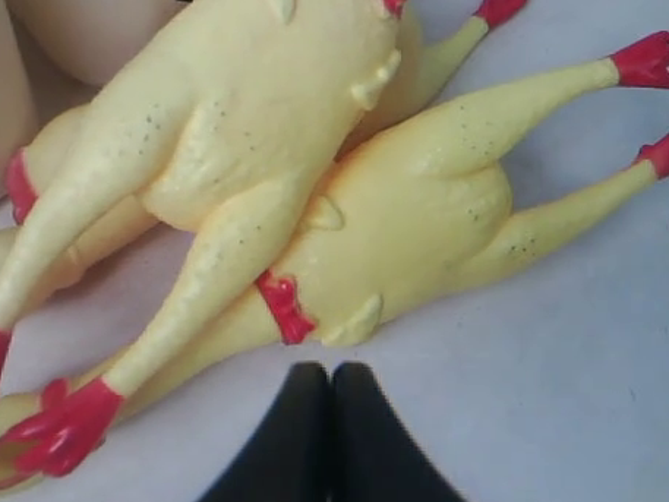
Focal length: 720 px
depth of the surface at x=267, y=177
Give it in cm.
26.1 centimeters

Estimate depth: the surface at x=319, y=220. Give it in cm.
29.2 centimeters

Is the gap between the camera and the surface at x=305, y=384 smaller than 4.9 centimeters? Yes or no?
No

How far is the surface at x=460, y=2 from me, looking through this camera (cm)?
43.9 centimeters

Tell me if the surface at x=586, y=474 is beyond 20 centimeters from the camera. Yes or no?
Yes

